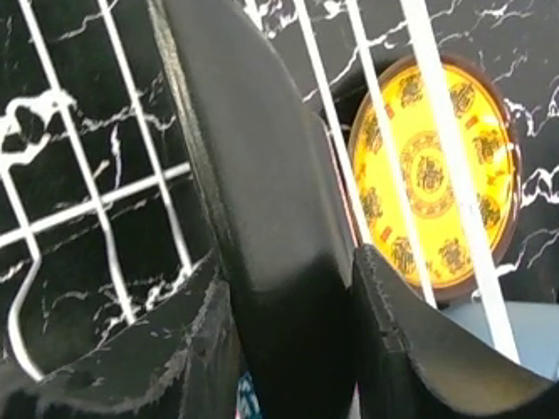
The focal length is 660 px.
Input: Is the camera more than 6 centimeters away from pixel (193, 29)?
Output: yes
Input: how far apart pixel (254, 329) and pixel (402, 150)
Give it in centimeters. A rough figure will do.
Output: 29
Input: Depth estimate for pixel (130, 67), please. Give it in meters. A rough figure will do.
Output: 0.30
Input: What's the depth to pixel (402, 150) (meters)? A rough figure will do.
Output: 0.39
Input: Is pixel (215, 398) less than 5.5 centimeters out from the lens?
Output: no
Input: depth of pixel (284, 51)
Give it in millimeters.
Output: 350
